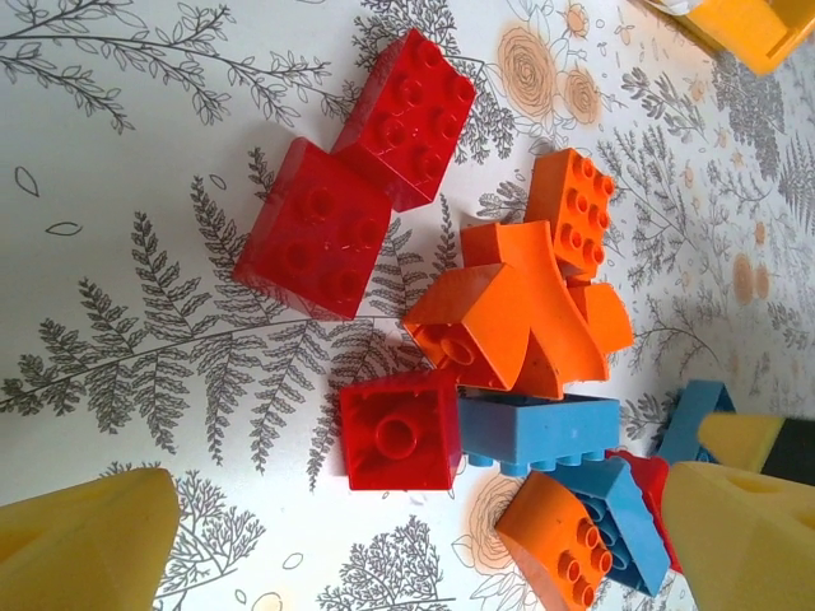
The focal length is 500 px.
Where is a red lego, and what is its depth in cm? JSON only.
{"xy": [403, 127], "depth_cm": 15.0}
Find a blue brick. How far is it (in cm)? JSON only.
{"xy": [604, 484], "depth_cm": 19.8}
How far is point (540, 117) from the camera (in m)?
0.23
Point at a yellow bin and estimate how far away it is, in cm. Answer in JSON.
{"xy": [759, 31], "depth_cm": 30.0}
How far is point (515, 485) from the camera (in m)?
0.21
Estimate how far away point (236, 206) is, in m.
0.14
